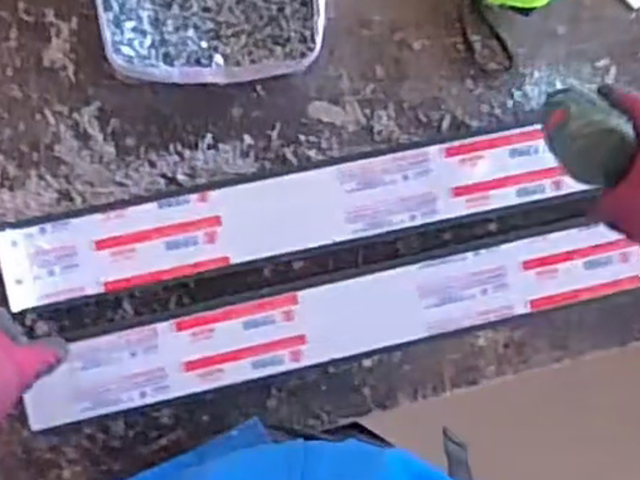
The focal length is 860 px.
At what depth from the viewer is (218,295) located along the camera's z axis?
0.758 meters

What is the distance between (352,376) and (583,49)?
1.210ft

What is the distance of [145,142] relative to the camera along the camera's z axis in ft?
2.448

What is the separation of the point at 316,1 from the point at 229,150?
14.7 centimetres

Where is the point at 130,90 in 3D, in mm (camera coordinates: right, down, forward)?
(-166, -130, 744)

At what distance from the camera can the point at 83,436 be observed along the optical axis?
2.450 ft

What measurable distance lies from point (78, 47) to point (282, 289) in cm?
27.5

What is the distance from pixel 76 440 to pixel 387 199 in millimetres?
346

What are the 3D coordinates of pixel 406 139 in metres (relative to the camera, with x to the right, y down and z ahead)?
(0.076, -0.090, 0.778)

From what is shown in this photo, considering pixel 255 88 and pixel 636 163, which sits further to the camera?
pixel 255 88

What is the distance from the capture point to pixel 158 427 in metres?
0.756

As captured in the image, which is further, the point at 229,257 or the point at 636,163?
the point at 229,257

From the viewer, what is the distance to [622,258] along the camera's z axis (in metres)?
0.789

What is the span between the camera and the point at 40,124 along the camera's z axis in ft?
2.397

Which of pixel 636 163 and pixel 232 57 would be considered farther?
pixel 232 57

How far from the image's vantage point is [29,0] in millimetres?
723

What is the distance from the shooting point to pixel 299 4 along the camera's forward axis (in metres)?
0.738

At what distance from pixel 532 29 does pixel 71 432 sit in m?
0.549

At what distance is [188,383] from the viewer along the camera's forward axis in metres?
0.728

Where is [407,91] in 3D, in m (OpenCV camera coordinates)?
(0.077, -0.133, 0.777)

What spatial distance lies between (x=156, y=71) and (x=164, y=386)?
26.4cm
